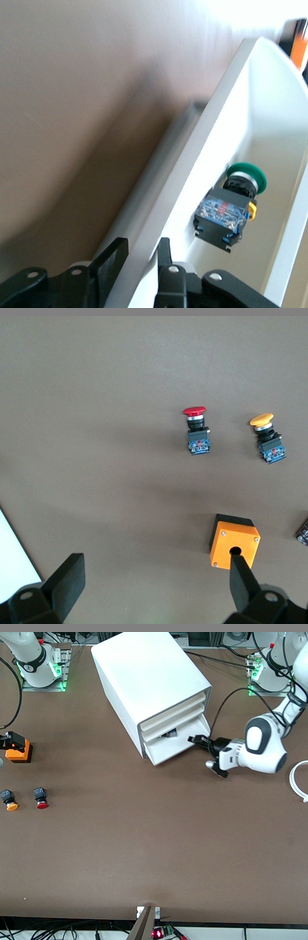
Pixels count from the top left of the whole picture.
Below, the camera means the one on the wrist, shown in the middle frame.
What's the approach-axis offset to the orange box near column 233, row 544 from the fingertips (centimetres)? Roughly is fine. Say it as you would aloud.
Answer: Twenty-six centimetres
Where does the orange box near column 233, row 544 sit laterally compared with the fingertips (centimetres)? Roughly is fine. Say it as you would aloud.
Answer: Right by twelve centimetres
